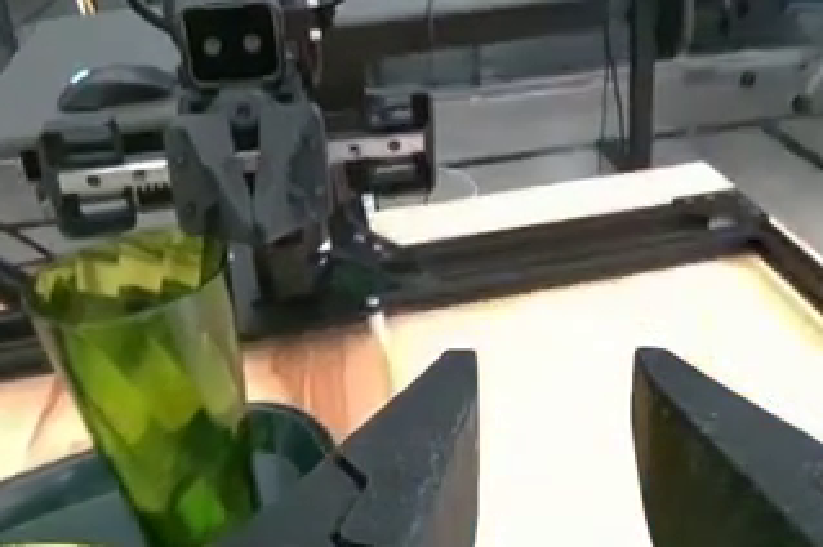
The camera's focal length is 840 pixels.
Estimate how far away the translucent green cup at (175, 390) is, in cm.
37.2
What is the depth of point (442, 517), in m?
0.068
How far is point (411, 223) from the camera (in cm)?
76.4
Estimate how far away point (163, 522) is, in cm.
41.8
